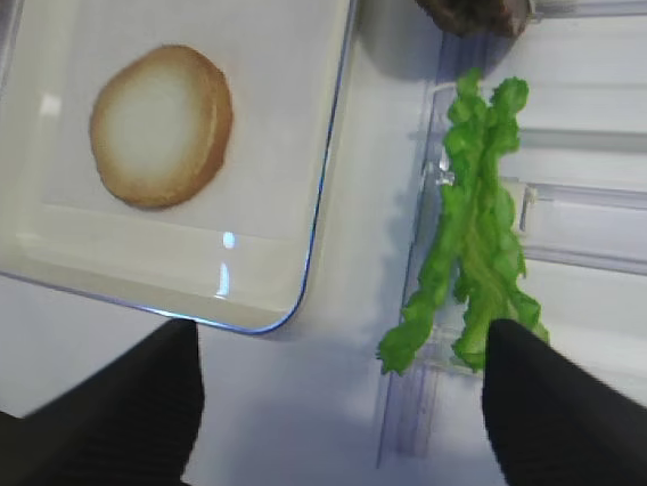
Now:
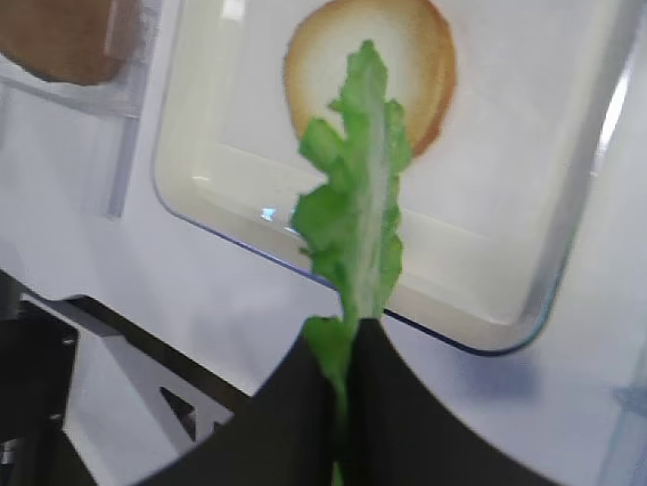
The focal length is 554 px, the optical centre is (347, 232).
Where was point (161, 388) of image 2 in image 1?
hidden
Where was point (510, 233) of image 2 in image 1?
[287, 232]
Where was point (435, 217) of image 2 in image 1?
[230, 231]
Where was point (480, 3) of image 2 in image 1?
[242, 57]
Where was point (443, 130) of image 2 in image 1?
[227, 157]
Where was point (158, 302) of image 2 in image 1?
out of view
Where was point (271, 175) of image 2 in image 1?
[93, 223]
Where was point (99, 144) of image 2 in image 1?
out of view
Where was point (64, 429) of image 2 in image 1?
out of view
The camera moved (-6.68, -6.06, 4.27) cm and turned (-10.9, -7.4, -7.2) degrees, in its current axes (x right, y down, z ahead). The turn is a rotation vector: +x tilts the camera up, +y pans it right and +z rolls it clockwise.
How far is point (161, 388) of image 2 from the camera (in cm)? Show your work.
In image 1: hidden, so can't triangulate
Depth ≈ 41.3 cm
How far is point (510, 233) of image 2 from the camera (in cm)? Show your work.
In image 1: (287, 232)
Lens distortion: small
With the camera's turn undone = (287, 232) rotated by (10.9, 7.4, 7.2) degrees = (366, 123)
Parallax in x = 366 - 510 = -144 px
Pixels from centre = 366 - 347 = 19 px
Depth = (focal length * move right - pixels from centre * move ahead) / parallax = (554 * (-6.68) - 19 * 4.27) / (-144) = (-3700.72 - 81.13) / (-144) = -3781.85 / (-144) = 26.3 cm
